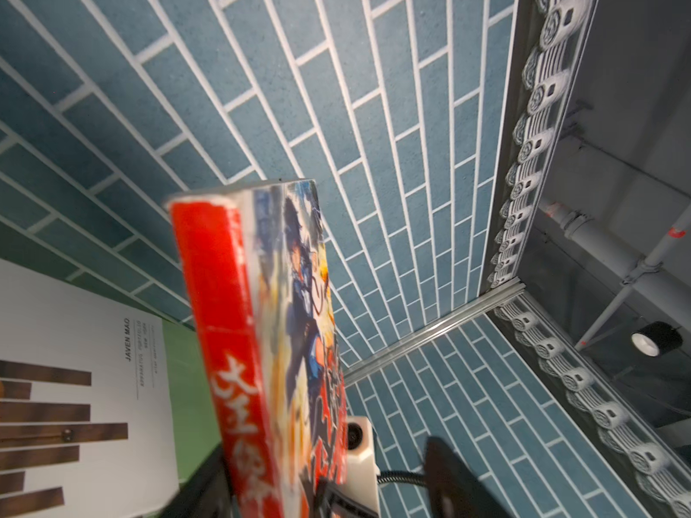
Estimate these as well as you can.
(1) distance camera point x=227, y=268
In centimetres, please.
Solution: 6.2
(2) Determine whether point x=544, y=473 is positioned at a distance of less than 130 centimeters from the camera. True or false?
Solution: True
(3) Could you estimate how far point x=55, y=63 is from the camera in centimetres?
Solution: 22.9
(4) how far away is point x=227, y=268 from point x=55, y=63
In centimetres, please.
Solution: 30.2
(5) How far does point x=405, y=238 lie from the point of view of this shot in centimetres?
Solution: 53.2
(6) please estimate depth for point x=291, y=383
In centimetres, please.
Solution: 10.3
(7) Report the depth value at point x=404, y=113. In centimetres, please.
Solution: 37.4
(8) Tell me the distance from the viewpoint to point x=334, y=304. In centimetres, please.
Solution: 58.9
